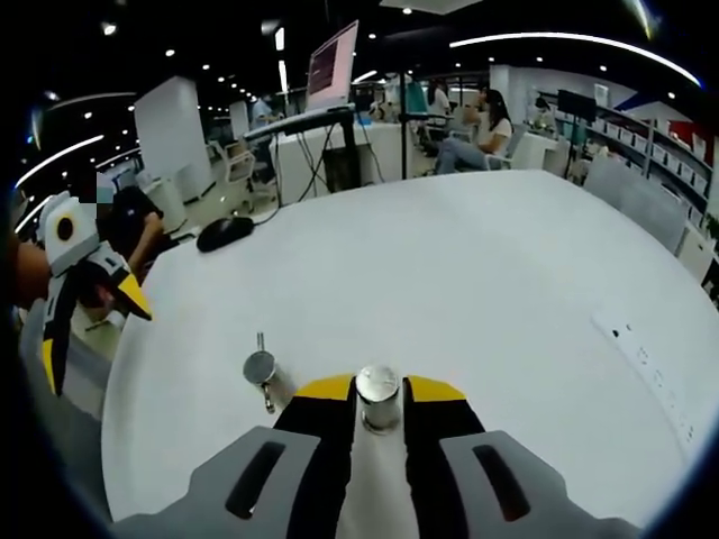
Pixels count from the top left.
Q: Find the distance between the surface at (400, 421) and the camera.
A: It's 136 millimeters away.
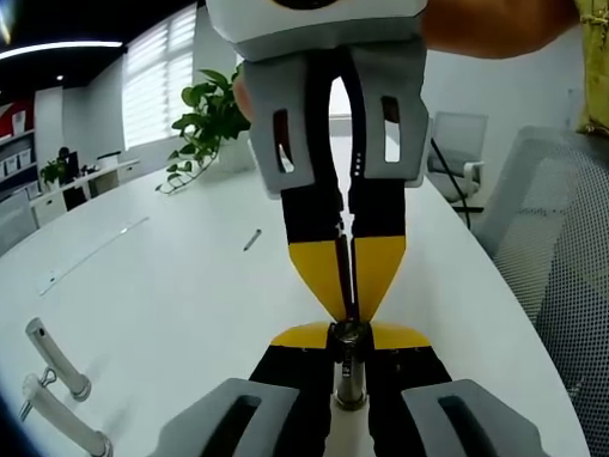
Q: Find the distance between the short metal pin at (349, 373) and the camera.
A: It's 100 millimeters away.
